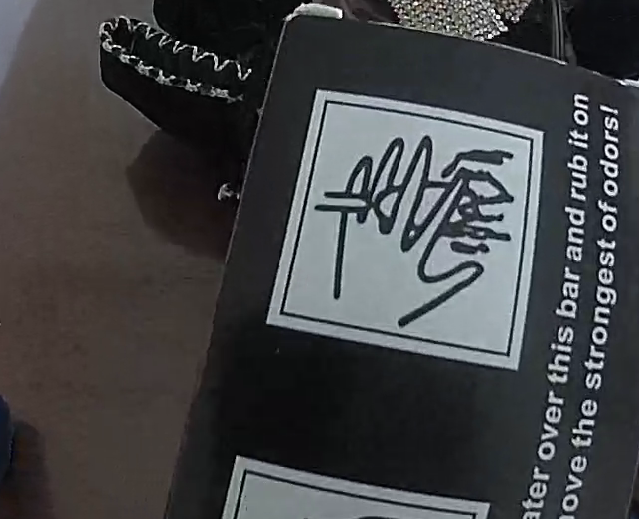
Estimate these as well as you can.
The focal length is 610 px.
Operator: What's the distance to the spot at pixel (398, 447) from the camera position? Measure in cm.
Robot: 7.1
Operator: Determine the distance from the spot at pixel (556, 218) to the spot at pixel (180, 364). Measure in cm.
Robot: 8.0
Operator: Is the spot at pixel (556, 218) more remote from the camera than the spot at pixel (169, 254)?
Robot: no
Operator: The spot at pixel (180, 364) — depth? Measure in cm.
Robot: 12.3
